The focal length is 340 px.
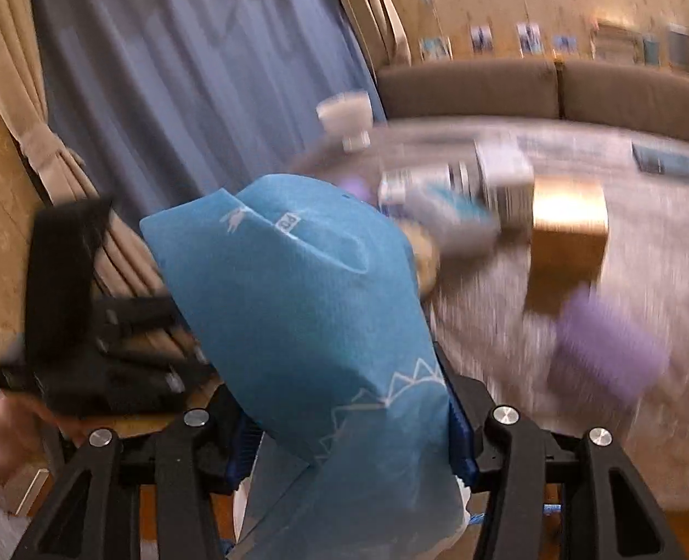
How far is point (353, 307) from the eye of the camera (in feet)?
0.251

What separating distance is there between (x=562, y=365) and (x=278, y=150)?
1.270 metres

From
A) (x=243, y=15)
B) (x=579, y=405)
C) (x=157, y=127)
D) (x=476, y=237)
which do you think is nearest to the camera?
(x=579, y=405)

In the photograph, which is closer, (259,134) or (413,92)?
(259,134)

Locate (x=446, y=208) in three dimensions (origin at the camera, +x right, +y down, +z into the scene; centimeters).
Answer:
(8.0, -5.7, 25.4)

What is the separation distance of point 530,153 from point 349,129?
264mm

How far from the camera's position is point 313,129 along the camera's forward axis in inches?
54.10

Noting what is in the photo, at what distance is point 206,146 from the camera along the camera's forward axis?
98.6 centimetres

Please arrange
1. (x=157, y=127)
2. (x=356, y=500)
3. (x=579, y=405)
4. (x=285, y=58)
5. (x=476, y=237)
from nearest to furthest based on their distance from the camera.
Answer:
1. (x=356, y=500)
2. (x=579, y=405)
3. (x=476, y=237)
4. (x=157, y=127)
5. (x=285, y=58)

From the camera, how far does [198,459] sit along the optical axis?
0.067 m

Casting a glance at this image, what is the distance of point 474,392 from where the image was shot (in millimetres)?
90

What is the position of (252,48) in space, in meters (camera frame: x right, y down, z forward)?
(-0.355, -0.869, 1.023)

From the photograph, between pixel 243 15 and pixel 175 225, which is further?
pixel 243 15

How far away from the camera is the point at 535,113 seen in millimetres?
1225

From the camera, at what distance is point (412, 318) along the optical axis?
0.290ft

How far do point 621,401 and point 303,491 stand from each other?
17.9 centimetres

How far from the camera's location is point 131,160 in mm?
804

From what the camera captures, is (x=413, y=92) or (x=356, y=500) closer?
(x=356, y=500)

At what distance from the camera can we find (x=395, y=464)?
7.5 cm

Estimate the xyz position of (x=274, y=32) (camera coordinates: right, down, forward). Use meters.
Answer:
(-0.291, -1.000, 1.079)

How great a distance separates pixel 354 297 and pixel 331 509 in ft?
0.195

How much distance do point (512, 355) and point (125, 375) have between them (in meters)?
0.218

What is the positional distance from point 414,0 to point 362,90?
2.083 feet
